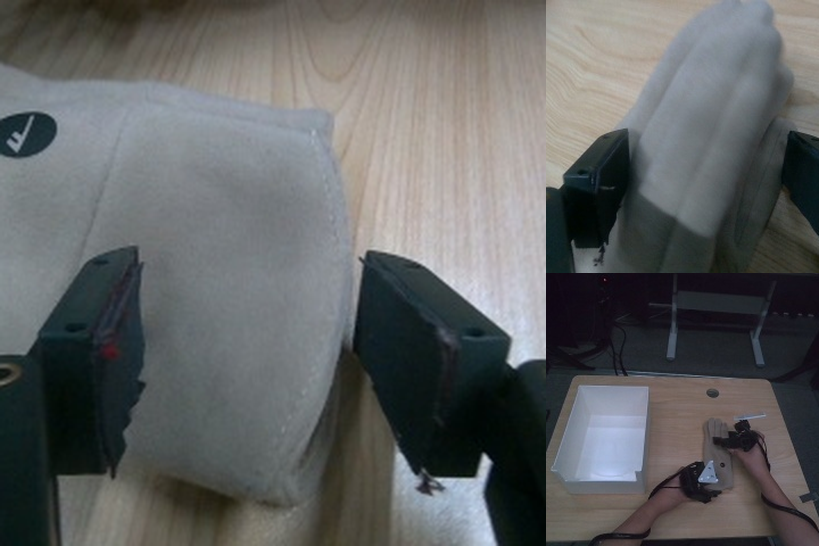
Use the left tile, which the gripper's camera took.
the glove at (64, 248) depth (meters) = 0.109
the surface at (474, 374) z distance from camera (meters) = 0.071
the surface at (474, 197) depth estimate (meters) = 0.137
